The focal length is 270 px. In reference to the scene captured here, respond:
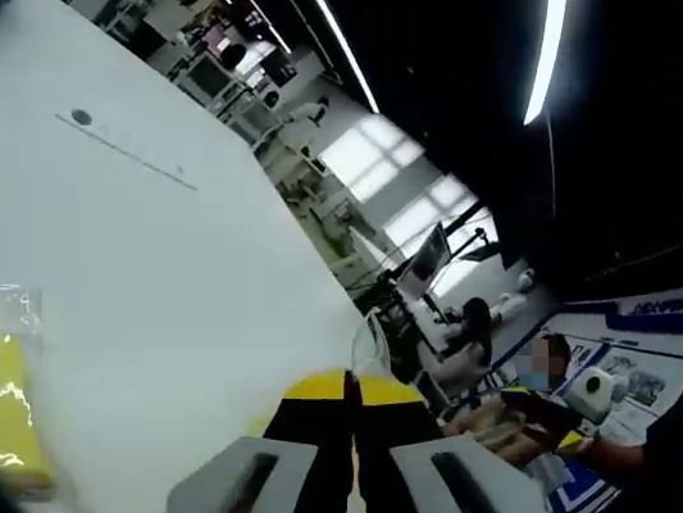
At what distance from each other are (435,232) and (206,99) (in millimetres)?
2241

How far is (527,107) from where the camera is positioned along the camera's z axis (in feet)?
5.104

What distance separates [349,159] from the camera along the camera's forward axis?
17.360ft

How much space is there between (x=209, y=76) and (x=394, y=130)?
13.918 ft

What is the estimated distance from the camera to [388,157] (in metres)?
5.079

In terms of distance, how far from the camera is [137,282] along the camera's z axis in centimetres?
19.6

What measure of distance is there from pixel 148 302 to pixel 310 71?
22.492 feet

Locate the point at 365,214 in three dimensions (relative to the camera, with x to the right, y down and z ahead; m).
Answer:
(0.450, -0.773, 4.988)

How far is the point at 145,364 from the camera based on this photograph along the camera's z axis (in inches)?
6.06

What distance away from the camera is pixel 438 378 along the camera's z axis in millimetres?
1429

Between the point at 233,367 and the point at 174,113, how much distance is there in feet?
2.074

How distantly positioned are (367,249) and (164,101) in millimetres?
1773

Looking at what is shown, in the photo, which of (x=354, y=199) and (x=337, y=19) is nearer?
(x=337, y=19)

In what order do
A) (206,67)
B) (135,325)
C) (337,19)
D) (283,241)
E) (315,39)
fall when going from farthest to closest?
(315,39)
(337,19)
(206,67)
(283,241)
(135,325)

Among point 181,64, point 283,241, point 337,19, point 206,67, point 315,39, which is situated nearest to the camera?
point 283,241

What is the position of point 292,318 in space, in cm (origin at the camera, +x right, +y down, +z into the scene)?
(-7.5, 9.6, 40.7)

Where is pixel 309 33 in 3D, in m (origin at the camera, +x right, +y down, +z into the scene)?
(-0.788, -4.994, 4.578)

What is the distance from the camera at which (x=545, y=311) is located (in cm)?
355.4

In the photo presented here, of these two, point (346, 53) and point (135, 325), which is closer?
point (135, 325)

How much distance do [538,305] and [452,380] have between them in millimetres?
3445

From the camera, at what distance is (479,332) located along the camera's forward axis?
1.451 metres

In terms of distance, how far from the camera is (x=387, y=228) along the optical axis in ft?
15.842

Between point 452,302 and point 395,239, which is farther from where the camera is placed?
point 395,239
